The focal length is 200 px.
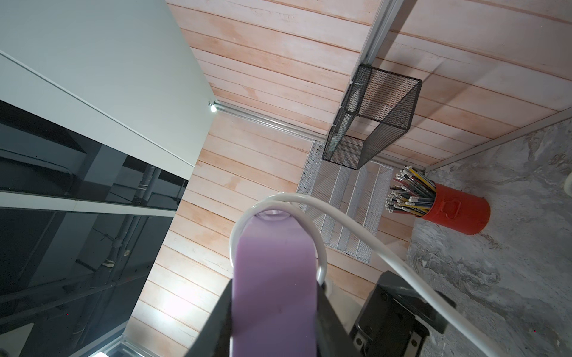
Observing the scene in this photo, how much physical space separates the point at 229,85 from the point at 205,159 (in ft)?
1.075

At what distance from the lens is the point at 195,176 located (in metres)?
0.924

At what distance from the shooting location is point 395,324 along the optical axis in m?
0.211

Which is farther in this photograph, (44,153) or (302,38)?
(44,153)

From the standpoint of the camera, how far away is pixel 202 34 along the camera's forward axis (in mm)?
603

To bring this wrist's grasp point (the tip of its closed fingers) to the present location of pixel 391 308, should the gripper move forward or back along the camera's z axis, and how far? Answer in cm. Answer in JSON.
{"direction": "forward", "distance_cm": 12.1}

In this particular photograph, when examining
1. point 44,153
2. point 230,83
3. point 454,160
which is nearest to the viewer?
point 454,160

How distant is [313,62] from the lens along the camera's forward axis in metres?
0.535

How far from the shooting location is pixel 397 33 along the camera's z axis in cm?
39.2

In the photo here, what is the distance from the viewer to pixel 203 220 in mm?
879

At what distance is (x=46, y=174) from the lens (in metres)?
1.704

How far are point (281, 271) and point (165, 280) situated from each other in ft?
3.216

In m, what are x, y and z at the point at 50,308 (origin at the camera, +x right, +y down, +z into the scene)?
(-2.016, 1.117, 1.798)

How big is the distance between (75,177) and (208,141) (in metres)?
1.789

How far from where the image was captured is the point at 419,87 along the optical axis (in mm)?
396

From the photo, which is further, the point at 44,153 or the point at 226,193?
the point at 44,153

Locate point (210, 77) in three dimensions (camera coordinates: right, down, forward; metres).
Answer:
(-0.258, -0.369, 0.802)

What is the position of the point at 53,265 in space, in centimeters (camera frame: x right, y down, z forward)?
(-201.8, 76.3, 182.2)

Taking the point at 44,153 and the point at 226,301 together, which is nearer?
the point at 226,301

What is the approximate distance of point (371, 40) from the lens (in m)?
0.370

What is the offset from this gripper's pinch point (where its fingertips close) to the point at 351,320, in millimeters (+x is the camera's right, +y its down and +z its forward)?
(105, 133, 176)

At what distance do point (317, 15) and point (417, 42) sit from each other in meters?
0.207

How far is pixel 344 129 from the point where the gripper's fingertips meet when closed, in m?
0.461

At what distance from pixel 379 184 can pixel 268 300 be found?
0.757 metres

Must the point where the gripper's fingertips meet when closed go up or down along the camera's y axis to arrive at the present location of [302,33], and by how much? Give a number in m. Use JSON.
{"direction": "up", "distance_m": 0.364}

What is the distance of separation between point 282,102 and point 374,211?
0.503m

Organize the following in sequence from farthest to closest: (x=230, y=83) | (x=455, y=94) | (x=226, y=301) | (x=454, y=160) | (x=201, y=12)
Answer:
1. (x=230, y=83)
2. (x=454, y=160)
3. (x=201, y=12)
4. (x=455, y=94)
5. (x=226, y=301)
